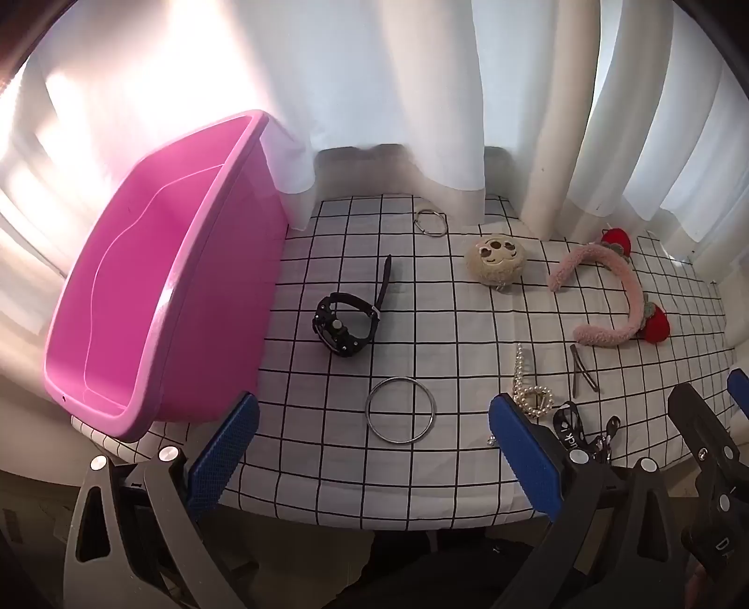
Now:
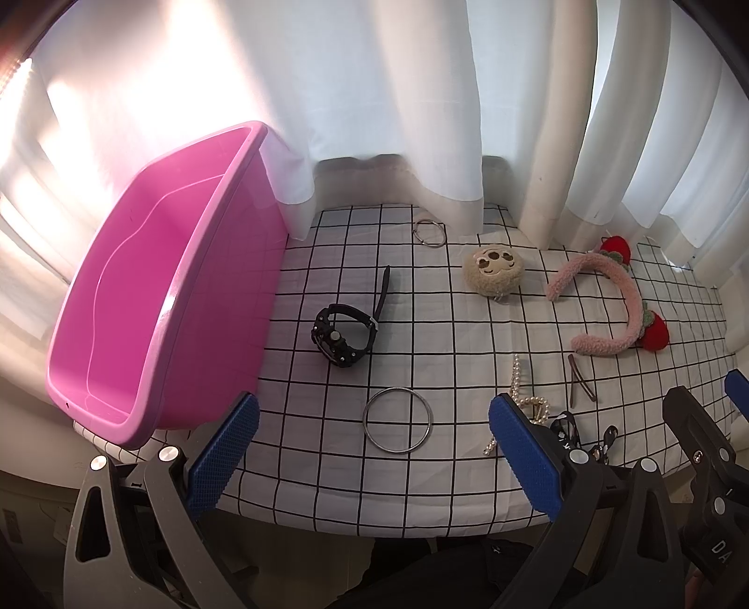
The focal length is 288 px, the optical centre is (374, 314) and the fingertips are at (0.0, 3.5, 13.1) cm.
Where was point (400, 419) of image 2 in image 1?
[403, 410]
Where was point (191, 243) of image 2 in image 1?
[190, 233]
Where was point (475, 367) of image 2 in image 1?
[478, 356]
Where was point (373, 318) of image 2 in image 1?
[375, 307]
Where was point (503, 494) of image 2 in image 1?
[508, 485]
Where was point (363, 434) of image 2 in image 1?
[366, 424]
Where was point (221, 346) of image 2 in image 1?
[221, 336]
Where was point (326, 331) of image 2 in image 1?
[328, 320]
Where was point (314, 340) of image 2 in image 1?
[316, 329]
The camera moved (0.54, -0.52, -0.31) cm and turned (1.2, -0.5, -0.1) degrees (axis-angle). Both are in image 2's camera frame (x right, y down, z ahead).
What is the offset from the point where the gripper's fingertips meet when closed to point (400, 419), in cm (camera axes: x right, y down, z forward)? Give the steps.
In image 1: (403, 410)
Lens distortion: small
Corrected for the turn = (403, 410) rotated by (-1.2, 0.5, 0.1) degrees = (406, 417)
Parallax in x = 406 - 400 = 6 px, too small to triangulate
Estimated depth: about 29.2 cm
Right of the camera: about 2.8 cm
Down from the camera: about 11.3 cm
Offset = (right, down, depth) - fingertips = (2.8, 11.3, 29.2) - (0.0, 3.5, 13.1) = (2.8, 7.8, 16.1) cm
Would the fingertips close on that exact spot? no
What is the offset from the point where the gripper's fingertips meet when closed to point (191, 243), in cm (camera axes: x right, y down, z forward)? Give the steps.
In image 1: (190, 233)
Lens distortion: too large to triangulate
Estimated depth: about 17.9 cm
Right of the camera: about -13.7 cm
Down from the camera: about -5.3 cm
Offset = (right, down, depth) - fingertips = (-13.7, -5.3, 17.9) - (0.0, 3.5, 13.1) = (-13.7, -8.8, 4.8) cm
Would the fingertips close on that exact spot? no
